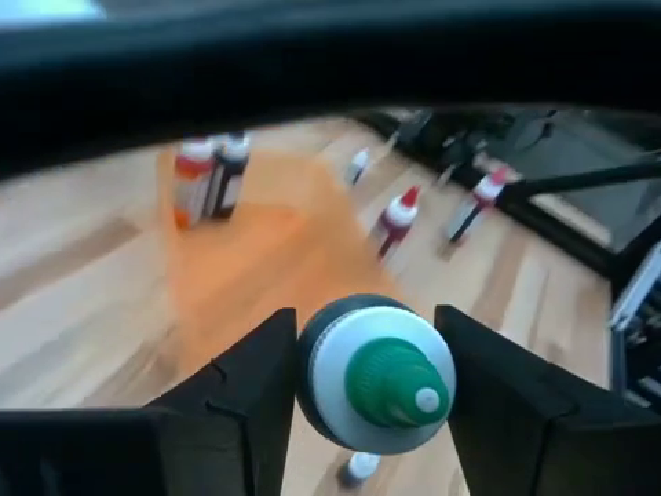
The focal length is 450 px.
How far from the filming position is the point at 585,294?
67.0 cm

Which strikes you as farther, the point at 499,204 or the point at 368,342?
the point at 499,204

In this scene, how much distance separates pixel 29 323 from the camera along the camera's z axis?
1.092 feet

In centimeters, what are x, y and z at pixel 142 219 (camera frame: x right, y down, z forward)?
(-19.0, -2.8, 44.9)

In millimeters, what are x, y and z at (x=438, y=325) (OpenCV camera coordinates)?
(23, 17, 97)

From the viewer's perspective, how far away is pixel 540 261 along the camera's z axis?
2.268ft

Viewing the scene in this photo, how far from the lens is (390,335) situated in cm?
8.7

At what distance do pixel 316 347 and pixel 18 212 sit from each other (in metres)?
0.424

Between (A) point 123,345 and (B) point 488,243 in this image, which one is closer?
(A) point 123,345

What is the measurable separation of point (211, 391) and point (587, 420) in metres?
0.051

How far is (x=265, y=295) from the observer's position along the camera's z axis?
438 mm

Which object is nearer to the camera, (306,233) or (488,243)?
(306,233)

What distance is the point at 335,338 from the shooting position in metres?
0.085

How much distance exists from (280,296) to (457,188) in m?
0.447

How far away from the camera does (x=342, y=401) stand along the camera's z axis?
0.274 ft

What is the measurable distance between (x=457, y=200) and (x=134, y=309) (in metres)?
0.536

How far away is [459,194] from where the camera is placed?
0.753 metres

